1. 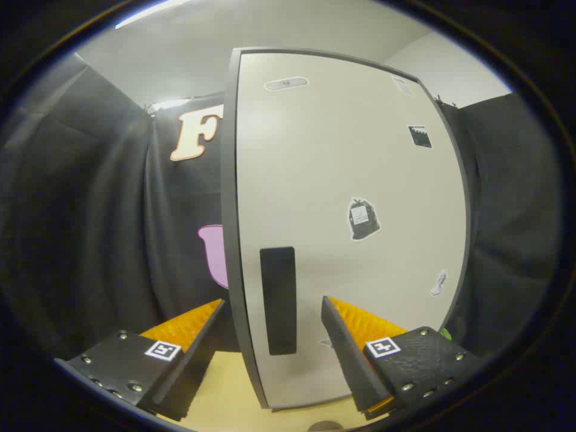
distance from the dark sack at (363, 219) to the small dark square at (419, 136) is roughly 7.9 inches
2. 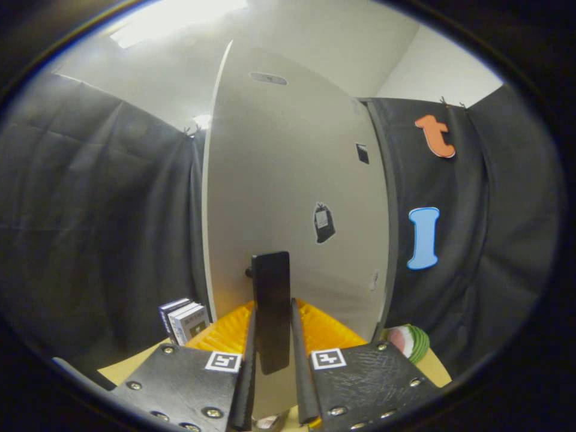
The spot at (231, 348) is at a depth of 2.9 inches.
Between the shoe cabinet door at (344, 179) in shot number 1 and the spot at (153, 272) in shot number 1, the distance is 32.0 inches.
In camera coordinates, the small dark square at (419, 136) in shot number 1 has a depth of 9.4 inches.
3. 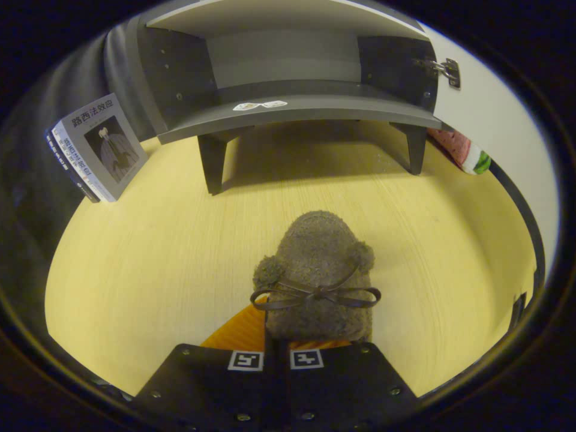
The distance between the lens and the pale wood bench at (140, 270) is 7.5 inches.
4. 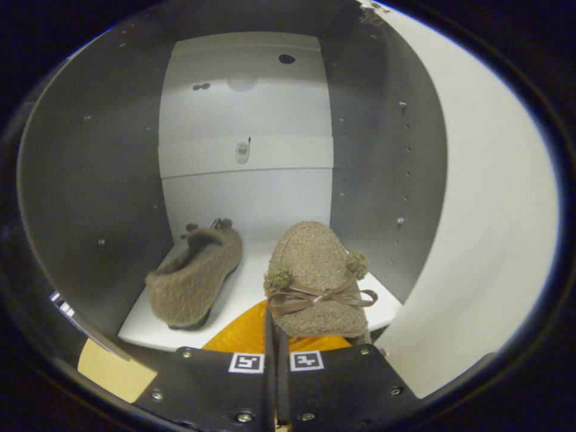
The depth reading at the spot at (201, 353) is 2.3 inches.
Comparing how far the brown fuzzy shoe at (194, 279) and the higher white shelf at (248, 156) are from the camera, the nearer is the brown fuzzy shoe.
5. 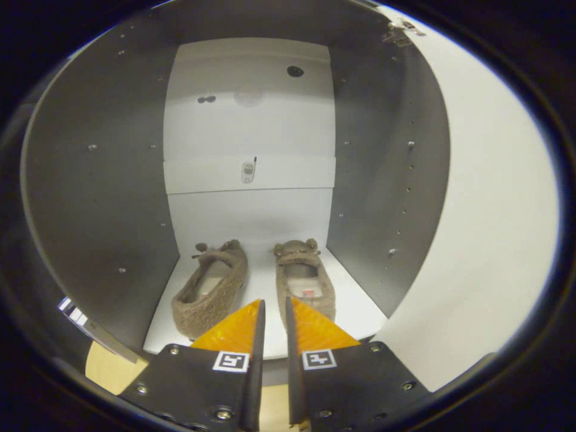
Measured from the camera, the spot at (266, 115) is 13.3 inches away.
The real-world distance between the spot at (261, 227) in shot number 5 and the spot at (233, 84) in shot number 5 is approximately 14.0 inches.
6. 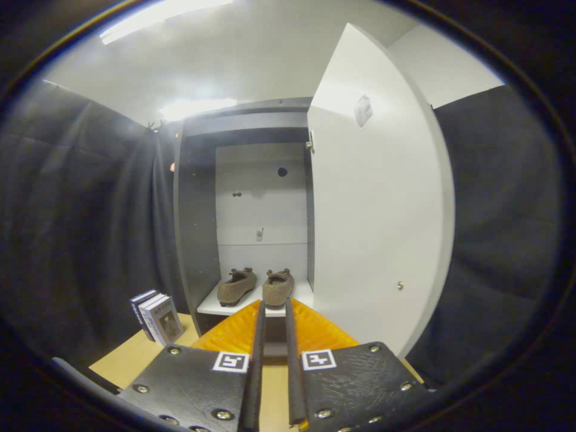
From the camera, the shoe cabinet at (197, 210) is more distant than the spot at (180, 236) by 4.8 inches.
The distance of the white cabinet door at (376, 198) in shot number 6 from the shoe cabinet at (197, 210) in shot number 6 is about 20.0 inches.
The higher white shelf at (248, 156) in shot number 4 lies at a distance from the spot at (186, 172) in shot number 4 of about 4.9 inches.
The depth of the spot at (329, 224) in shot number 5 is 17.5 inches.
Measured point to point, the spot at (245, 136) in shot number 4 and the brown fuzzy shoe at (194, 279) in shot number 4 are 11.9 inches apart.
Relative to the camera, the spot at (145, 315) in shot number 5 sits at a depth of 7.1 inches.
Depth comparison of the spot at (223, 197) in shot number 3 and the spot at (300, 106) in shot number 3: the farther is the spot at (223, 197) in shot number 3.
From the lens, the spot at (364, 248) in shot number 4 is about 11.8 inches away.
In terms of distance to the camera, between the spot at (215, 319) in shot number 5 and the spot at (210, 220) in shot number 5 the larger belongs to the spot at (210, 220) in shot number 5.
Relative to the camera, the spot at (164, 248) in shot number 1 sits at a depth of 26.2 inches.
